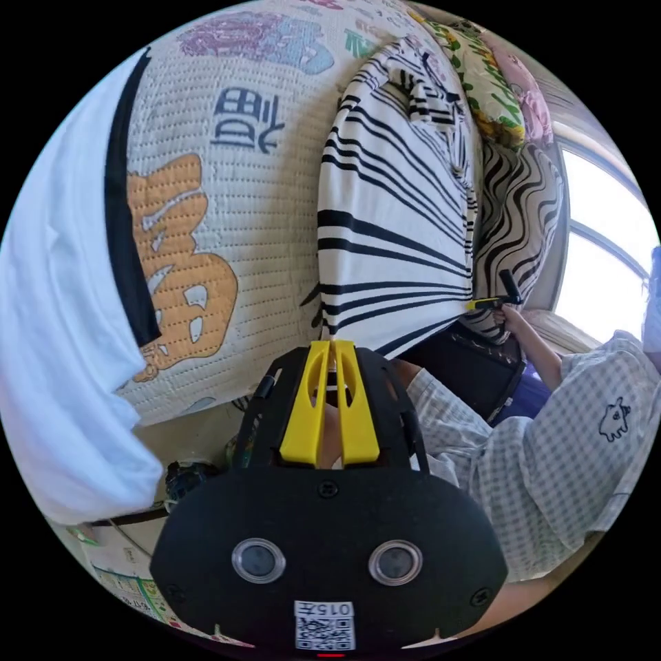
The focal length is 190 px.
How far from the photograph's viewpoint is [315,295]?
0.637ft

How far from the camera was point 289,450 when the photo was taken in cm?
6.2

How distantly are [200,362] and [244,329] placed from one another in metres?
0.05

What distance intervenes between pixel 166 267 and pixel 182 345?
0.203ft

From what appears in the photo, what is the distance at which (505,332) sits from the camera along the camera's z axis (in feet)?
2.11

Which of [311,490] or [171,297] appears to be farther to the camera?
[171,297]

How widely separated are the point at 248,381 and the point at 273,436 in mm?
132

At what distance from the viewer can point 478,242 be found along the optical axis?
67.6cm

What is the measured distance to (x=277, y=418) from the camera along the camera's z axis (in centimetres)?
7.3

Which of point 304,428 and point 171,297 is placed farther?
point 171,297

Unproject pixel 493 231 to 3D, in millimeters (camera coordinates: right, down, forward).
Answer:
(644, -430, 547)

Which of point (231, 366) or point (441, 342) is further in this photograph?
point (441, 342)

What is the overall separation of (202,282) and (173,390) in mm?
98

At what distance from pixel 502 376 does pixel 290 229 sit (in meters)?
0.87

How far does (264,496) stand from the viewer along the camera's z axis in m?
0.04

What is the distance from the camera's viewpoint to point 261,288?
0.517 ft

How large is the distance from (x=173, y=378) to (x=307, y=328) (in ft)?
0.46

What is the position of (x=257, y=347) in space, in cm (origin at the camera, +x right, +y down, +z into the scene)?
(-7.1, 0.8, 17.4)

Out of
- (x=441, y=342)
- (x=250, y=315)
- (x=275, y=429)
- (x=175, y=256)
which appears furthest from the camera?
(x=441, y=342)

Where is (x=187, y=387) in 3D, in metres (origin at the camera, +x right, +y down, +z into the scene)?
(-0.130, 0.044, 0.141)

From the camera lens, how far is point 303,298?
188 mm

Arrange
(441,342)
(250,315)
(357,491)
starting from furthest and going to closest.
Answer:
(441,342) → (250,315) → (357,491)

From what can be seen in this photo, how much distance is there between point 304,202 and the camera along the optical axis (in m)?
0.15
